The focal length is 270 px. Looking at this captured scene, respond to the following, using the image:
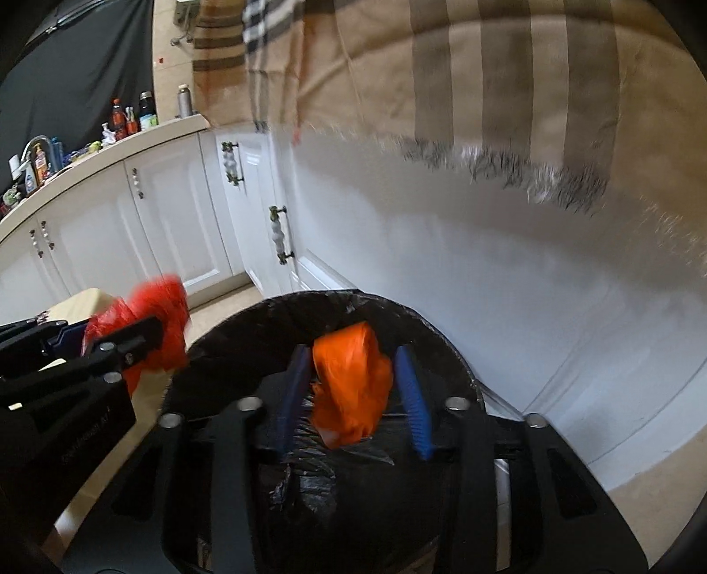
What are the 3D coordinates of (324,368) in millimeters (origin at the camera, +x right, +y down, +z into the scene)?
(-13, 36, 112)

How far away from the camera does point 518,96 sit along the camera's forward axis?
0.08 meters

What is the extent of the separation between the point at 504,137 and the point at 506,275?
10.7 cm

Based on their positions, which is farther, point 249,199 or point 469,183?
point 249,199

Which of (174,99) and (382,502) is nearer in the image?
(382,502)

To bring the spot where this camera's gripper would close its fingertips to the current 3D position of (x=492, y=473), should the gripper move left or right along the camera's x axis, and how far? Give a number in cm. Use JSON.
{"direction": "right", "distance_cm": 3.2}

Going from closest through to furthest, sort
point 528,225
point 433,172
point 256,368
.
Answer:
1. point 528,225
2. point 433,172
3. point 256,368

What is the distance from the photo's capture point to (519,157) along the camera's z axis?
0.10m

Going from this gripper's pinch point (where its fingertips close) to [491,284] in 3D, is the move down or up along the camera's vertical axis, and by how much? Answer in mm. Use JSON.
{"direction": "up", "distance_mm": 36}

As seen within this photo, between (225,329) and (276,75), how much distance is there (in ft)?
0.85

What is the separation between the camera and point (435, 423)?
0.07 meters

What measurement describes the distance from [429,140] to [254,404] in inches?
5.61

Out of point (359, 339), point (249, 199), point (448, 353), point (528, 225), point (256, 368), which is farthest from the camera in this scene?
point (249, 199)

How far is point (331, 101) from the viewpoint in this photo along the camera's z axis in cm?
15.7

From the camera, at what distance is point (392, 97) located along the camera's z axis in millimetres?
126

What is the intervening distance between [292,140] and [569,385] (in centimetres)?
42.8

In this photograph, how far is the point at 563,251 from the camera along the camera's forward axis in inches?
5.15

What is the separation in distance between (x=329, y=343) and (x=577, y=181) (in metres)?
0.13

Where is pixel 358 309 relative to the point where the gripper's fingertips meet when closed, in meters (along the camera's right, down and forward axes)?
(0.002, -0.010, 0.154)

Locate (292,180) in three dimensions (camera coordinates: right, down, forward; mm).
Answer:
(-98, -162, 397)

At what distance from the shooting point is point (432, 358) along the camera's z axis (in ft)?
0.78

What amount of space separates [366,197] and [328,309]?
0.410 ft

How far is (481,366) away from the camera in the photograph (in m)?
0.23

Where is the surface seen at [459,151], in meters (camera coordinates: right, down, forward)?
(0.052, -0.066, 0.117)

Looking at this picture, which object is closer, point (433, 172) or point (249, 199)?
point (433, 172)

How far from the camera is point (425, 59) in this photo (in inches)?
3.90

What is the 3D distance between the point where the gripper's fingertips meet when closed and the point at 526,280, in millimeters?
127
